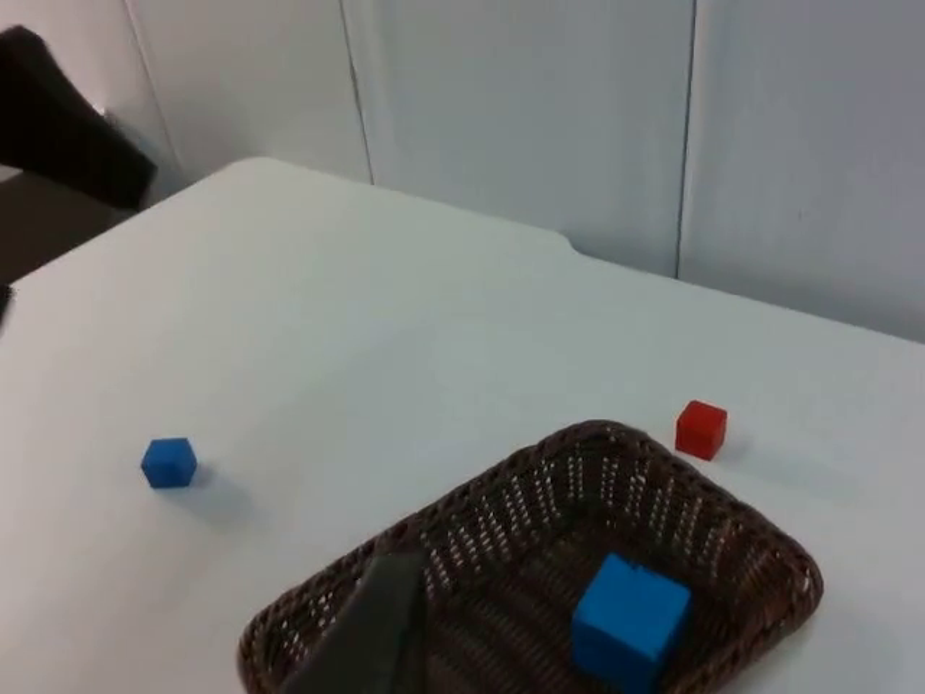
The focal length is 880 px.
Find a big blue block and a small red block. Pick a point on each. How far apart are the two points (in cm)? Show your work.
Big blue block: pixel (627, 618), depth ~ 48.6 cm
Small red block: pixel (701, 422), depth ~ 65.3 cm
Difference in the image plane ~ 13.0 cm
Depth difference = 65.3 - 48.6 = 16.7 cm
Straight-line distance = sqrt(difference in the image plane**2 + depth difference**2) = sqrt(13.0**2 + 16.7**2) = 21.2 cm
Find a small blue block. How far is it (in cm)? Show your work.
Position in the image: (168, 466)
Edge pixels: (142, 463), (195, 463)
Apparent size = 195 - 142 = 53 px
Physical size ~ 3.9 cm
Depth = focal length * physical size / apparent size = 880 * 3.9 / 53 = 64.8 cm
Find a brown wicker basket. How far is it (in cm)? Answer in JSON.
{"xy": [515, 542], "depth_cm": 59.0}
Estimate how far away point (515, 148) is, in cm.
91.6
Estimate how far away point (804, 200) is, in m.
0.767
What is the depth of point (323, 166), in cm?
111.9
